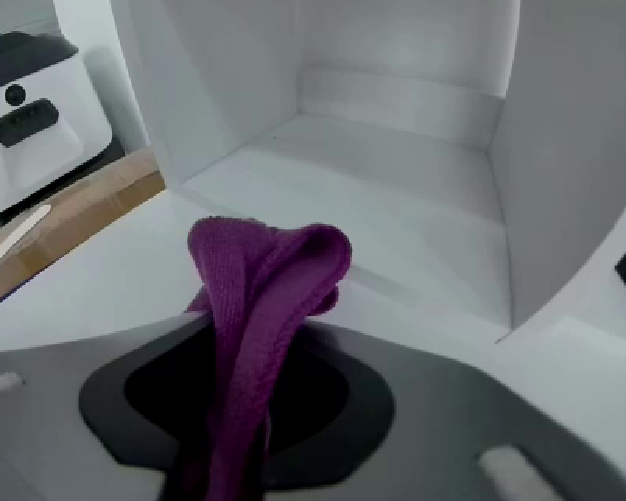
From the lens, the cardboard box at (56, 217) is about 10.3 inches away.
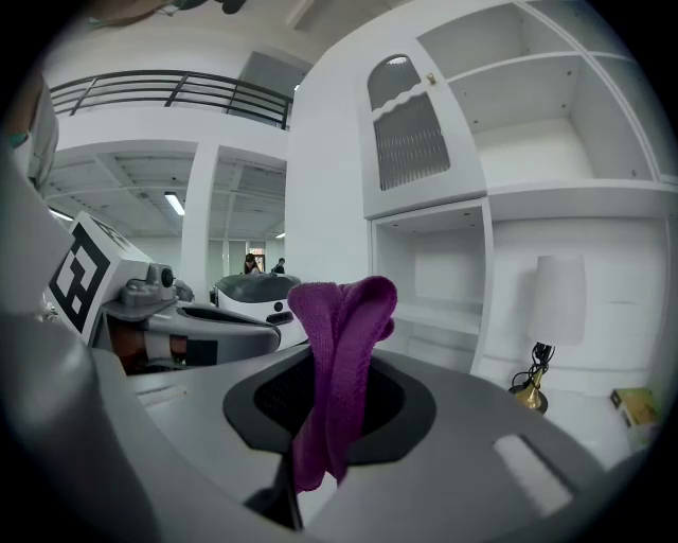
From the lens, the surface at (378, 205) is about 15.4 inches away.
